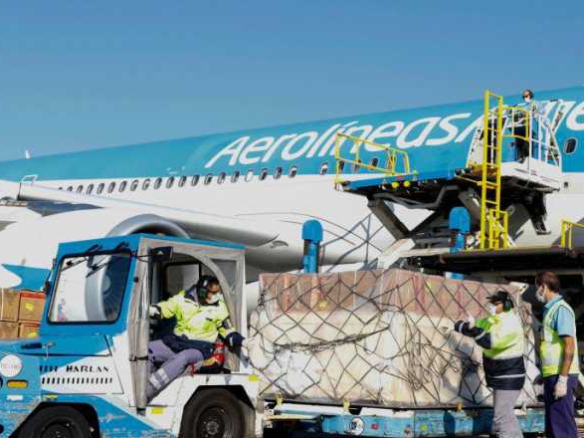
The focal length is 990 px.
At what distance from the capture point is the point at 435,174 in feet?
33.6

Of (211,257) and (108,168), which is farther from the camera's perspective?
(108,168)

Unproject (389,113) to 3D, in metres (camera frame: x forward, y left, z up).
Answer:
(15.04, -1.48, 1.59)

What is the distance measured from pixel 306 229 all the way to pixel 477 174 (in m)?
1.84

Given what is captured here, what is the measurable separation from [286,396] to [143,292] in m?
1.56

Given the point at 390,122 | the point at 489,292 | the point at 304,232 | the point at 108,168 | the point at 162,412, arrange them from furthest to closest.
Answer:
the point at 108,168, the point at 390,122, the point at 304,232, the point at 489,292, the point at 162,412

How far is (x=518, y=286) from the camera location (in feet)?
28.2

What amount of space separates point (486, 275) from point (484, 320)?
2476mm

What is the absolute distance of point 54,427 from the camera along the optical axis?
254 inches

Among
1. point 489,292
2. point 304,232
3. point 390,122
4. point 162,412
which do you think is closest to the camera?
point 162,412

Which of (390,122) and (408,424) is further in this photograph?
(390,122)

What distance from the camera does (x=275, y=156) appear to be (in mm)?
15512

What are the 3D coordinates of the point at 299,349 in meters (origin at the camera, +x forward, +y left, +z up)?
(7.57, -0.06, -0.99)

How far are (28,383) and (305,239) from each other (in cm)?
431

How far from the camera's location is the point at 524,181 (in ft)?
34.8

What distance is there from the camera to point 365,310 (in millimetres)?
7275

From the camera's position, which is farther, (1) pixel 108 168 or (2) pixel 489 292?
(1) pixel 108 168

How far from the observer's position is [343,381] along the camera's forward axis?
723cm

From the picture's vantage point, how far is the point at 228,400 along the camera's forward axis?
7061 millimetres

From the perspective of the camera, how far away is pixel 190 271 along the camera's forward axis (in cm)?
740

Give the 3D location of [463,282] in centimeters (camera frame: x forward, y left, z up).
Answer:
(774, -134, -50)

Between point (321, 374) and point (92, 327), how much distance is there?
174 cm

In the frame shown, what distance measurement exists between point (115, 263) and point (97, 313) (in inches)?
14.1
